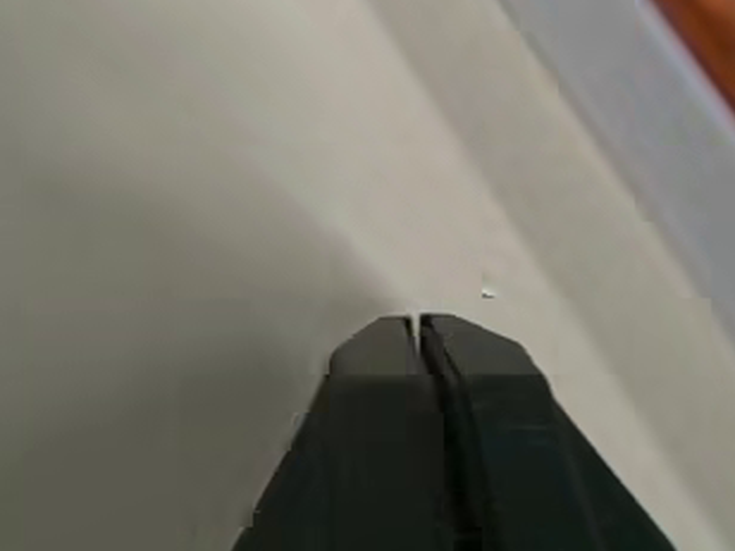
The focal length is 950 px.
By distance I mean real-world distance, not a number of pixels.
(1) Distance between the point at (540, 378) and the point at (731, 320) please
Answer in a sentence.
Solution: The point at (540, 378) and the point at (731, 320) sit about 0.071m from each other.
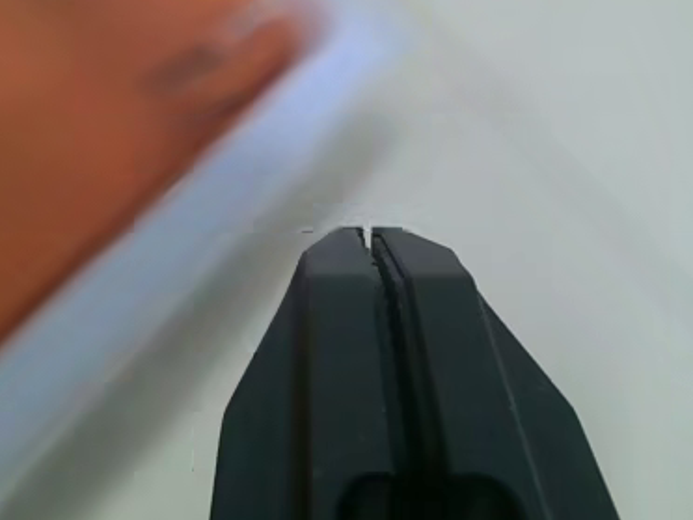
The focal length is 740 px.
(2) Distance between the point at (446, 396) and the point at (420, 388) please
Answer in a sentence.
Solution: The point at (446, 396) and the point at (420, 388) sit about 0.003m from each other.
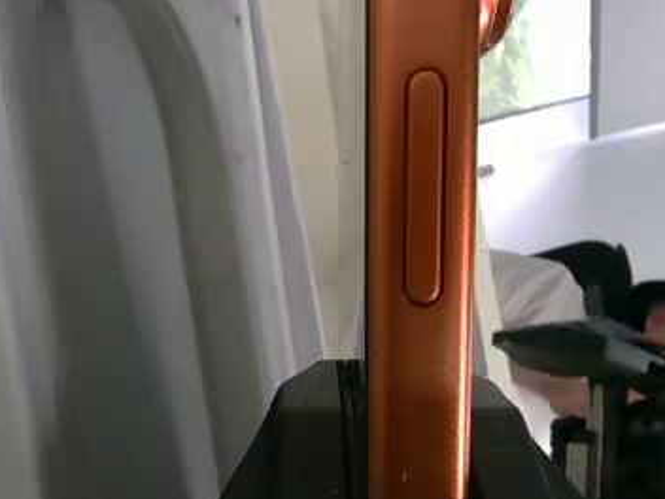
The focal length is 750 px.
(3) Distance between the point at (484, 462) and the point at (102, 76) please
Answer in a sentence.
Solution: The point at (484, 462) and the point at (102, 76) sit about 0.099m from each other.
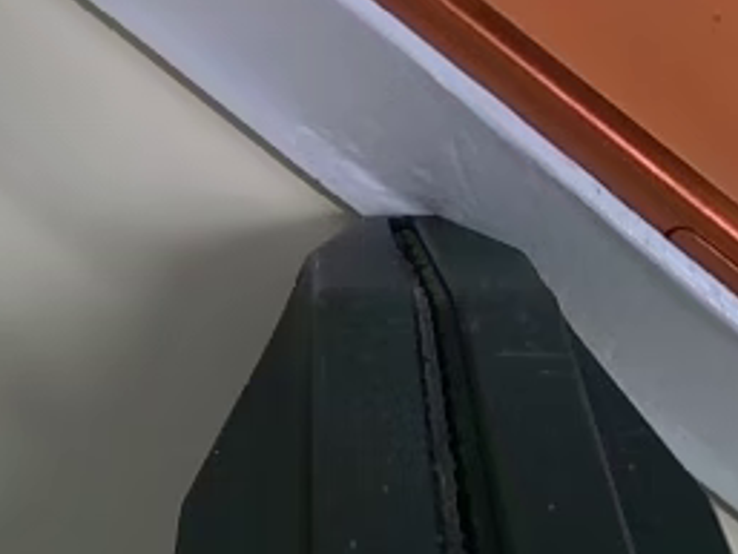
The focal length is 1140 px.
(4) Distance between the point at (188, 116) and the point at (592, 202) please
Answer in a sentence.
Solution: The point at (188, 116) and the point at (592, 202) sit about 0.037m from each other.
